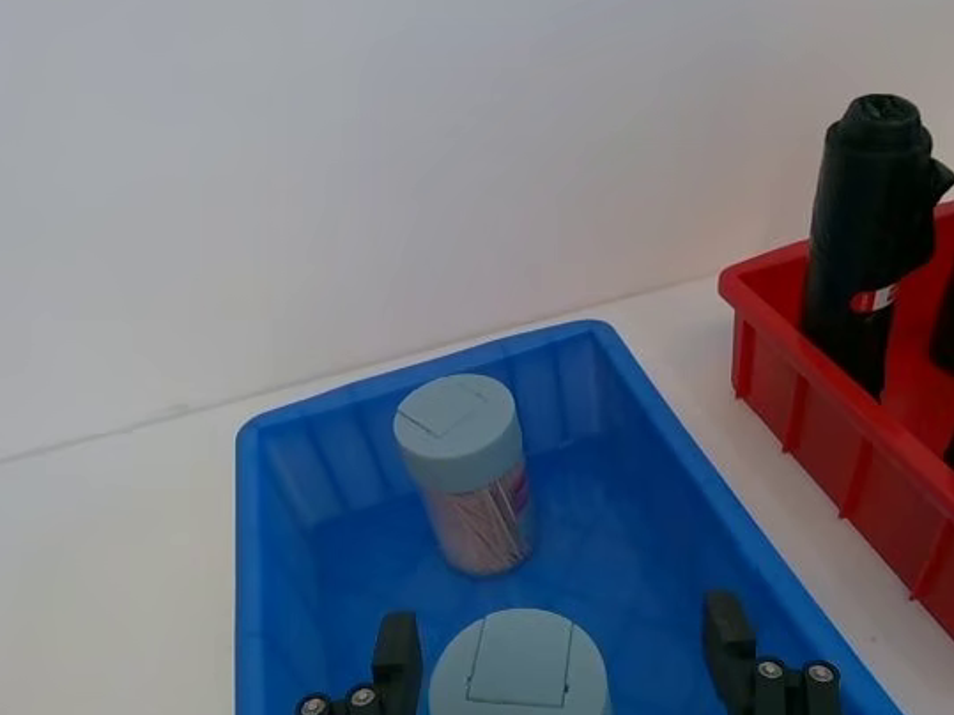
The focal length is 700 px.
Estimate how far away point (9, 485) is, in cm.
38.9
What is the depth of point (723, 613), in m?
0.17
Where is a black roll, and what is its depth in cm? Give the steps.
Location: (880, 184)
Endpoints: (828, 354), (908, 101)
Size in the image = sqrt((908 - 828)**2 + (354 - 101)**2) = 265 px
Physical size ~ 10.5 cm
Distance from the camera = focal length * physical size / size in the image = 700 * 10.5 / 265 = 27.7 cm
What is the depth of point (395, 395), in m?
0.31
